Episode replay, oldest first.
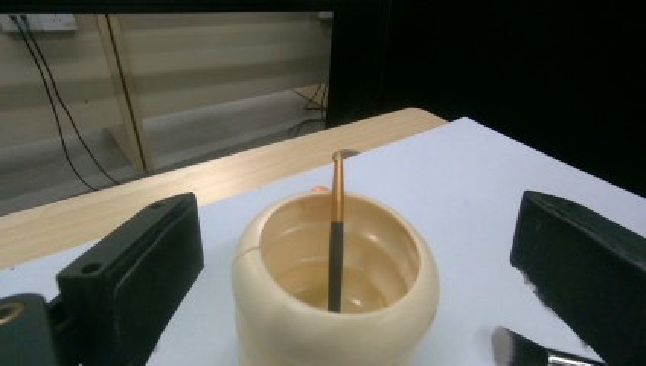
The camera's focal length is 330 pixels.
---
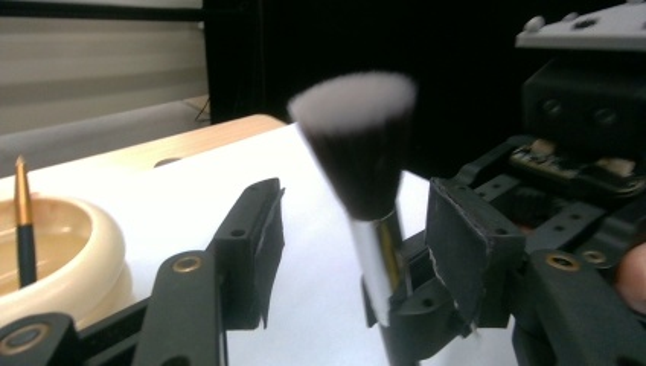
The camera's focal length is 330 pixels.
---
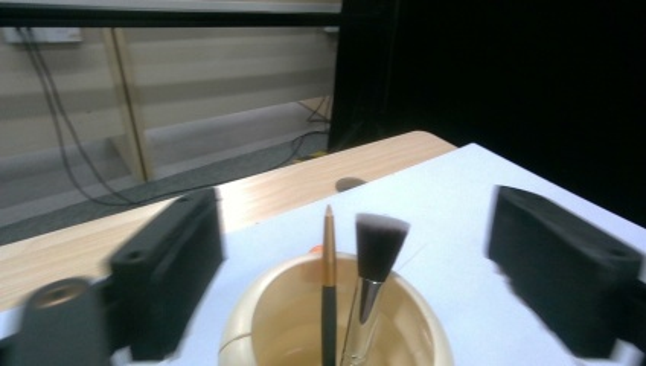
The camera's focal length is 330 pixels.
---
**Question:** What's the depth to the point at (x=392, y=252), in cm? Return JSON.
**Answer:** {"value_cm": 15.4}

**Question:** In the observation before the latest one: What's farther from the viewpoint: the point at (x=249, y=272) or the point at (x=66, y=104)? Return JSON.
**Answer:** {"value": "point at (x=66, y=104)"}

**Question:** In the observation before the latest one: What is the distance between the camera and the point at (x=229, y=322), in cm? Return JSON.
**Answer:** {"value_cm": 7.2}

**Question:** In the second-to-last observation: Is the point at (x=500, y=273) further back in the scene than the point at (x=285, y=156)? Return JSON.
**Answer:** {"value": false}

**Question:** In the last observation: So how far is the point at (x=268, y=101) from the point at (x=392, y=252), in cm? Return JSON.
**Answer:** {"value_cm": 153.2}

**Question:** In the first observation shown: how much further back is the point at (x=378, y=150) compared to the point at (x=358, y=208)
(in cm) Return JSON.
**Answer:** {"value_cm": 24.8}

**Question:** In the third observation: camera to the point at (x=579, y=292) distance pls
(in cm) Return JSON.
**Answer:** {"value_cm": 6.9}

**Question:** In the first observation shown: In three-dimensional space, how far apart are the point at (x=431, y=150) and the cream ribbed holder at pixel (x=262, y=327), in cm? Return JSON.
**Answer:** {"value_cm": 38.0}

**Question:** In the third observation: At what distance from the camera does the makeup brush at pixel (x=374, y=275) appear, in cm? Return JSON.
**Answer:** {"value_cm": 15.4}

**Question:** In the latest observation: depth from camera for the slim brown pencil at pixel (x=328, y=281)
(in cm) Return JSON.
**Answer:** {"value_cm": 16.4}

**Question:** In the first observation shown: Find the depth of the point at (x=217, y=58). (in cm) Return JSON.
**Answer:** {"value_cm": 136.8}

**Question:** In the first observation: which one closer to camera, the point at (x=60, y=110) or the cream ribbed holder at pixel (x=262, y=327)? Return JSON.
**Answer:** {"value": "cream ribbed holder at pixel (x=262, y=327)"}

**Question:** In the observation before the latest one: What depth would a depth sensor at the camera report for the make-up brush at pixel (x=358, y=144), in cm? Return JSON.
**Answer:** {"value_cm": 6.8}

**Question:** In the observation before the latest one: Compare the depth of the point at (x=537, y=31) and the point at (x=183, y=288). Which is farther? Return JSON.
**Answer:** {"value": "point at (x=537, y=31)"}

